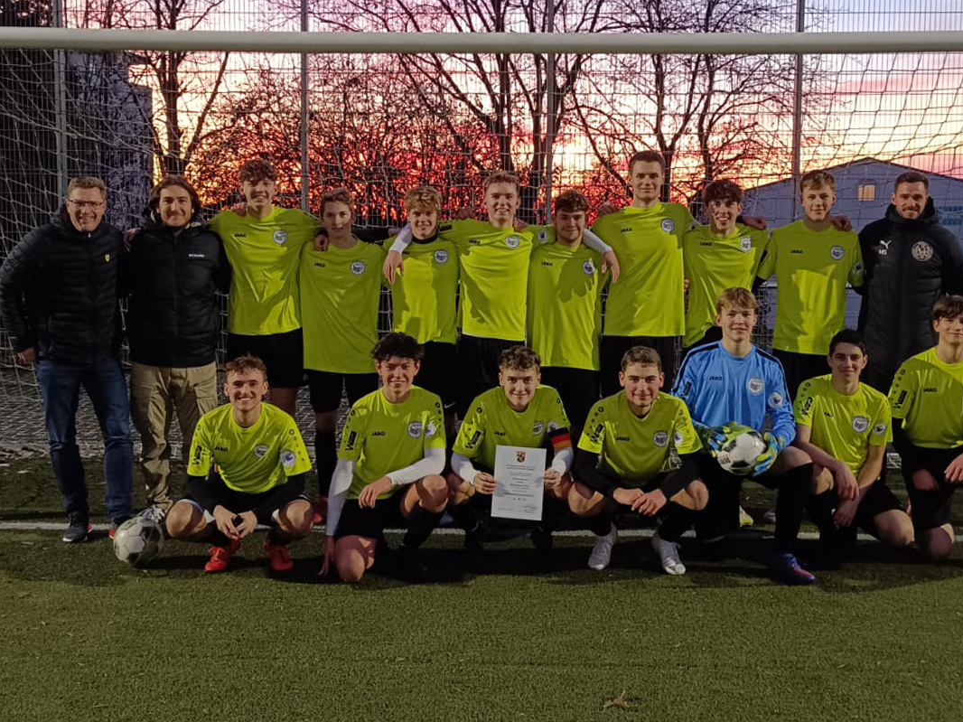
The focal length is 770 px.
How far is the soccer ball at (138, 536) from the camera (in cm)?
329.7
